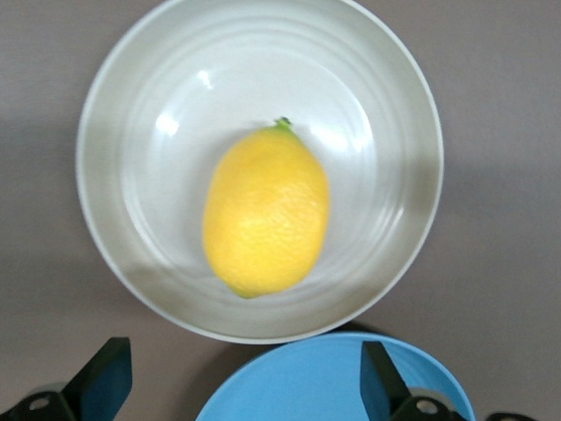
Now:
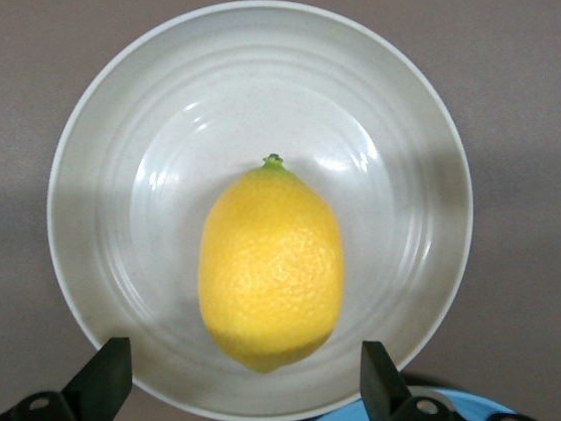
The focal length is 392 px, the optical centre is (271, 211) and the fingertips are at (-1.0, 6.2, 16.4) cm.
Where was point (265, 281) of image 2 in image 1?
[265, 220]
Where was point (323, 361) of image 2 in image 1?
[294, 300]
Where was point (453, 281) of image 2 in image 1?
[412, 251]
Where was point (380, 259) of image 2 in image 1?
[356, 223]
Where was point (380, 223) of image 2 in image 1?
[361, 193]
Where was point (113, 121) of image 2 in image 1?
[146, 62]
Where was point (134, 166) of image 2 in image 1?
[158, 107]
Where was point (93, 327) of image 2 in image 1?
[103, 241]
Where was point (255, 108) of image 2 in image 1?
[272, 74]
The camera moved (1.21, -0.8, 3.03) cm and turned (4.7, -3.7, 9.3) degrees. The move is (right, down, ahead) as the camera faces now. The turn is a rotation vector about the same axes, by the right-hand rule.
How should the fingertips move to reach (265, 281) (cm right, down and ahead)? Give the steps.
Same point in image 1: (265, 220)
Lens distortion: small
With the camera's turn undone = (265, 220) rotated by (-4.7, 3.7, -9.3) degrees = (294, 251)
Disparity in y = 251 - 281 = -30 px
Pixels from centre = 251 - 211 = 40 px
Depth = (focal length * move down - pixels from centre * move ahead) / disparity = (392 * (-0.8) - 40 * 3.03) / (-30) = (-313.6 - 121.2) / (-30) = -434.8 / (-30) = 14.5 cm
Right of the camera = (x - centre x) * depth / focal length = (265 - 271) * 14.5 / 392 = -0.2 cm
Down from the camera = (y - centre y) * depth / focal length = (281 - 211) * 14.5 / 392 = 2.6 cm
From the fingertips = (right, down, depth) - fingertips = (-0.2, 2.6, 14.5) - (-1.0, 6.2, 16.4) = (0.8, -3.6, -1.9) cm
Is that point where the fingertips would close? no
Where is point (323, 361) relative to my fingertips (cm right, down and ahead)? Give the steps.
Same point in image 1: (294, 300)
Lens distortion: small
With the camera's turn undone = (294, 300) rotated by (-4.7, 3.7, -9.3) degrees = (337, 328)
Disparity in y = 328 - 361 = -33 px
Pixels from centre = 328 - 211 = 117 px
Depth = (focal length * move down - pixels from centre * move ahead) / disparity = (392 * (-0.8) - 117 * 3.03) / (-33) = (-313.6 - 354.51) / (-33) = -668.11 / (-33) = 20.2 cm
Right of the camera = (x - centre x) * depth / focal length = (323 - 271) * 20.2 / 392 = 2.7 cm
Down from the camera = (y - centre y) * depth / focal length = (361 - 211) * 20.2 / 392 = 7.7 cm
From the fingertips = (right, down, depth) - fingertips = (2.7, 7.7, 20.2) - (-1.0, 6.2, 16.4) = (3.7, 1.5, 3.8) cm
Is that point where the fingertips would close? no
